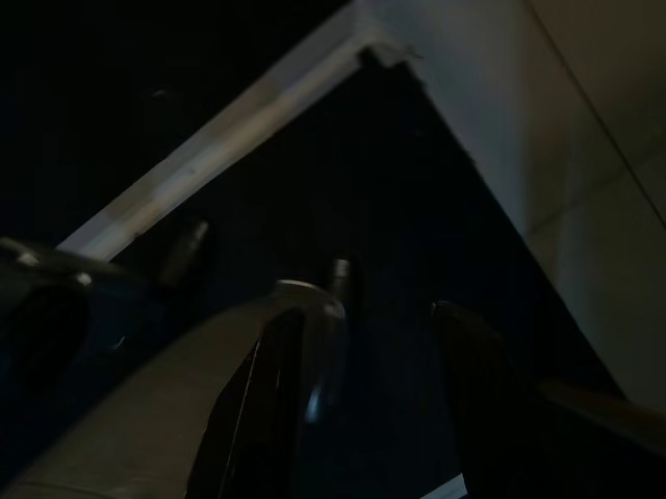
<question>please estimate depth for the surface at (125, 203)</question>
<answer>662 mm</answer>
<question>Is the surface at (573, 92) less than 400 mm out from the lens? (yes/no)</question>
<answer>no</answer>
<question>Please tell me the depth of the surface at (189, 183) as seen from the camera.</question>
<answer>650 mm</answer>
<question>Depth estimate for the surface at (191, 239), please.</question>
<answer>642 mm</answer>
<question>What's the z-distance of the surface at (658, 193) from the camera?</question>
<answer>608 mm</answer>
<question>Under 450 mm from the camera, the surface at (558, 205)? (yes/no)</question>
<answer>no</answer>
<question>Please verify whether the lens is less than 1000 mm from the surface at (107, 260). (yes/no)</question>
<answer>yes</answer>
